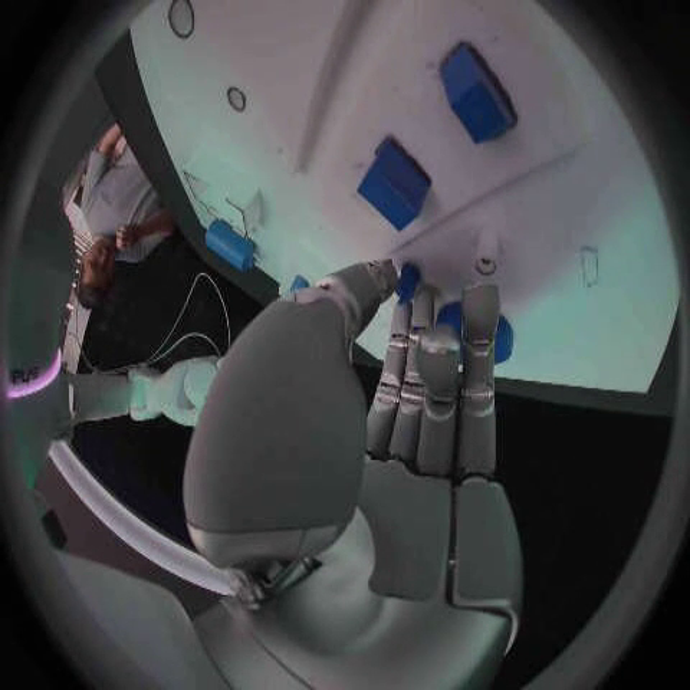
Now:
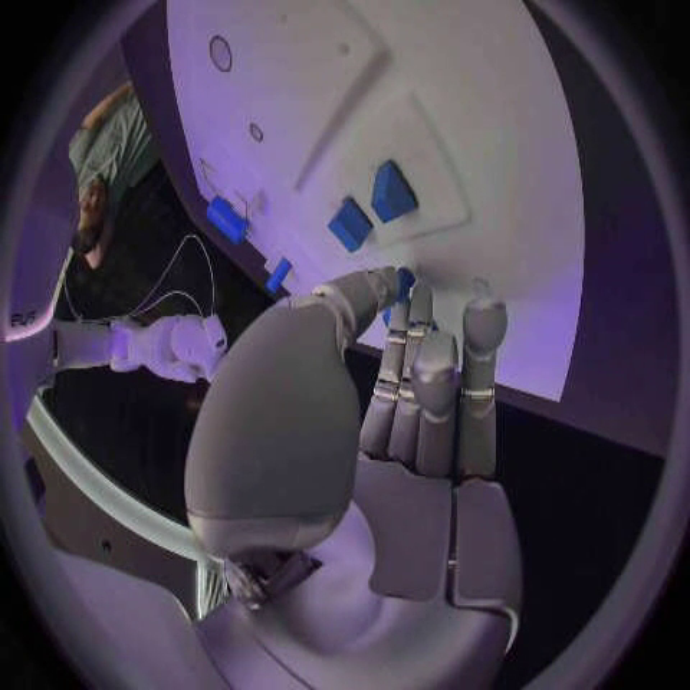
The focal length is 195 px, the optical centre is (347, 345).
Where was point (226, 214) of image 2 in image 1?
[226, 238]
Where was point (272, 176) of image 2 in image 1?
[267, 158]
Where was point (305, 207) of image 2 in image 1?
[317, 192]
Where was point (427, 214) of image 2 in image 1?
[524, 143]
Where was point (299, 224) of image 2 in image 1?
[311, 223]
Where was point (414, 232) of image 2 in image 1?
[501, 178]
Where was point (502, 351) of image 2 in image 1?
[590, 345]
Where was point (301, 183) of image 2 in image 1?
[307, 153]
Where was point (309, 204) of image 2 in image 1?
[322, 185]
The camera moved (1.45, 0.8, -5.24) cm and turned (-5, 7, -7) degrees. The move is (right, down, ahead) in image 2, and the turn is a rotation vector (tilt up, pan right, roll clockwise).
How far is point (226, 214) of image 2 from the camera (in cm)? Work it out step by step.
In image 1: (226, 238)
Lens distortion: too large to triangulate
Depth ~ 21.5 cm
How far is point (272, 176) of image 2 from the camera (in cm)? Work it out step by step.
In image 1: (267, 158)
Lens distortion: too large to triangulate
Depth ~ 12.8 cm
